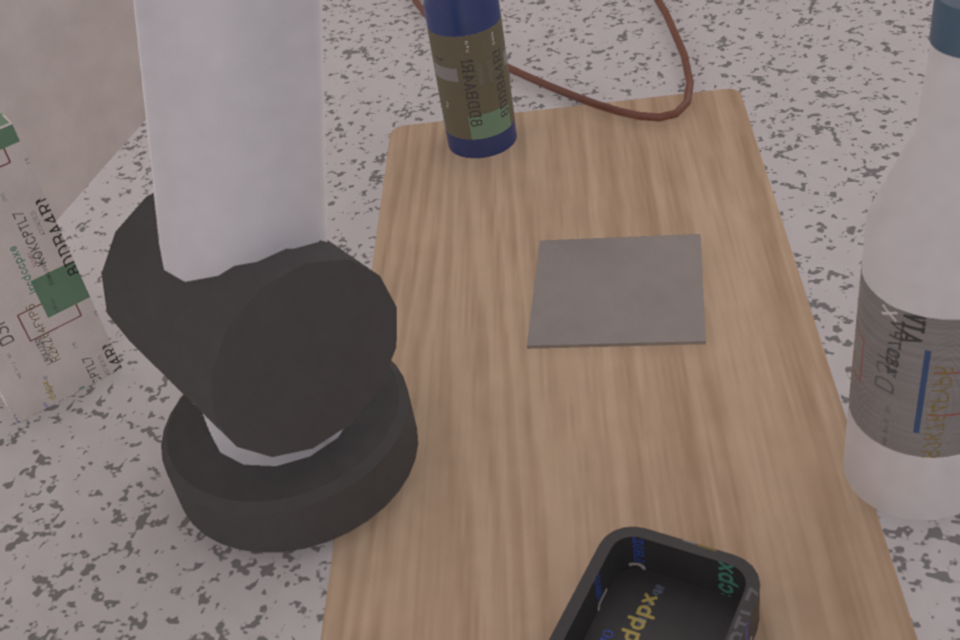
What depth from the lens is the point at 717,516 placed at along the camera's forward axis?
1.714 feet

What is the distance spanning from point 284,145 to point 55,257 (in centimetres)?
21.3

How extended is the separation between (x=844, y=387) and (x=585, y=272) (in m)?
0.16

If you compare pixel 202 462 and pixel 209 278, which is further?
pixel 202 462

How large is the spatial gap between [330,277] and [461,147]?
322 mm

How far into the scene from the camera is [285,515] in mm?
520

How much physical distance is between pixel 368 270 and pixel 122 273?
112 mm

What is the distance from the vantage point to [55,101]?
1014 millimetres

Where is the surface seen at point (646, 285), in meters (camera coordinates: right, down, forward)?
(0.093, -0.019, 0.650)

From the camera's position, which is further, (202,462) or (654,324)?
(654,324)

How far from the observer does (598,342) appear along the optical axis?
0.62 m

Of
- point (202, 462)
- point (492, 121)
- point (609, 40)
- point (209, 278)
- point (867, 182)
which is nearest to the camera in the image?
point (209, 278)

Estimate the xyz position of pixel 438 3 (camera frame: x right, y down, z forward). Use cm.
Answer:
(-2.6, -19.5, 71.6)

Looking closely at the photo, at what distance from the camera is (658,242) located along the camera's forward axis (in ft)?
2.23

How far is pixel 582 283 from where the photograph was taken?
0.66 meters

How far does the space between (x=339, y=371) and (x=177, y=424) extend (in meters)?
0.11

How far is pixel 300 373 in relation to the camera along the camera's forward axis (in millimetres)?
490

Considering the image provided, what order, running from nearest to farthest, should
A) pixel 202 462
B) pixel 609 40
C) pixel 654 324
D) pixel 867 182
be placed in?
pixel 202 462
pixel 654 324
pixel 867 182
pixel 609 40

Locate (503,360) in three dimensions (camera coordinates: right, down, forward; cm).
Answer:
(1.3, 2.2, 62.2)

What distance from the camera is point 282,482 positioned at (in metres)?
0.53

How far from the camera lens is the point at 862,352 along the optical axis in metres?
0.47

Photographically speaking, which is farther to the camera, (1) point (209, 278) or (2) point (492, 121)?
(2) point (492, 121)

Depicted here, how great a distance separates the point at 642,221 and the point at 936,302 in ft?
0.94
